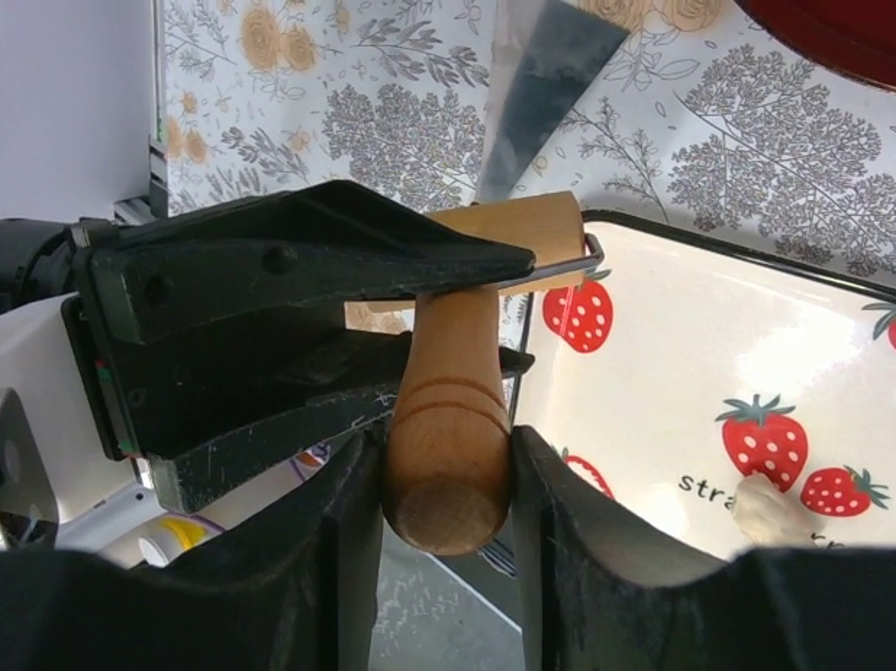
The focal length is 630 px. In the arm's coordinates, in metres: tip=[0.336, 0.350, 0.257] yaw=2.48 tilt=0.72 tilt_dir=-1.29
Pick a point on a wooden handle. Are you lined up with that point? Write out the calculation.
Wooden handle: at (447, 452)
Going straight down, the gripper lands at: (725, 209)
Error right in the image ~ 0.010 m (measured parallel to the ground, though from here the point appears left of the landing spot)
Error up in the image ~ 0.007 m (measured parallel to the ground, though from here the point appears below the landing spot)
Image right, in the arm's axes = (cos(yaw), sin(yaw)) = (cos(2.48), sin(2.48)) = (-0.789, 0.614)
Image up, in the arm's axes = (-sin(yaw), cos(yaw)) = (-0.614, -0.789)
Move = error right * image right + error up * image up = 0.010 * (-0.789, 0.614) + 0.007 * (-0.614, -0.789) = (-0.012, 0.001) m
Goal = tip + move = (0.336, 0.350) + (-0.012, 0.001) = (0.324, 0.351) m
Length of the move = sqrt((-0.012)**2 + 0.001**2) = 0.012 m
Lined up (within 0.02 m)? 0.012 < 0.02, so yes
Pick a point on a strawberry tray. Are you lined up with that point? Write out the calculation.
Strawberry tray: at (732, 365)
Going straight down, the gripper lands at: (725, 209)
Error right in the image ~ 0.021 m
Error up in the image ~ -0.087 m
Image right, in the arm's axes = (cos(yaw), sin(yaw)) = (cos(2.48), sin(2.48)) = (-0.789, 0.614)
Image up, in the arm's axes = (-sin(yaw), cos(yaw)) = (-0.614, -0.789)
Move = error right * image right + error up * image up = 0.021 * (-0.789, 0.614) + (-0.087) * (-0.614, -0.789) = (0.037, 0.082) m
Goal = tip + move = (0.336, 0.350) + (0.037, 0.082) = (0.373, 0.432) m
Length of the move = sqrt(0.037**2 + 0.082**2) = 0.090 m
Lined up (within 0.02 m)? 0.090 >= 0.02, so no
